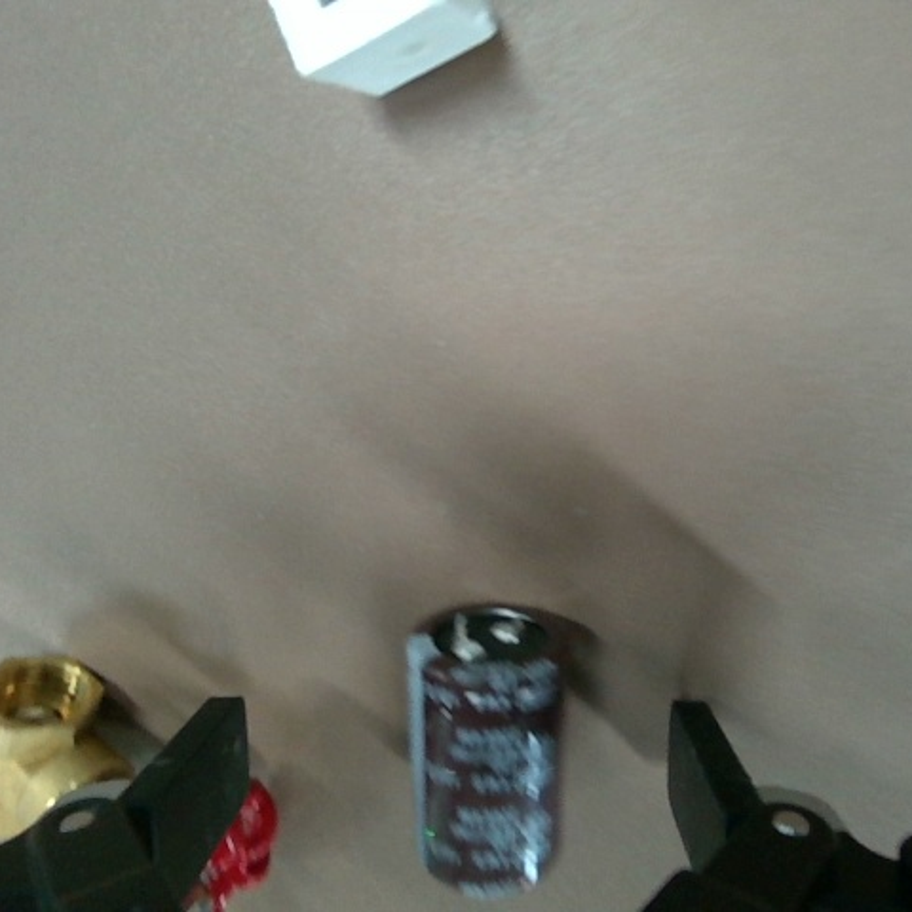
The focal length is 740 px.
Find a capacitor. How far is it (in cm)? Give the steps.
Location: (487, 664)
Edge pixels: (411, 750), (559, 750)
Span in the image = 559 - 411 = 148 px
Real span ≈ 2.7 cm
Distance from the camera = focal length · real span / span in the image = 740 · 2.7 / 148 = 13.5 cm
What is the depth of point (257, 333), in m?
0.149
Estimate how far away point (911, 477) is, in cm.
13.0
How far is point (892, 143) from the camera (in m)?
0.118
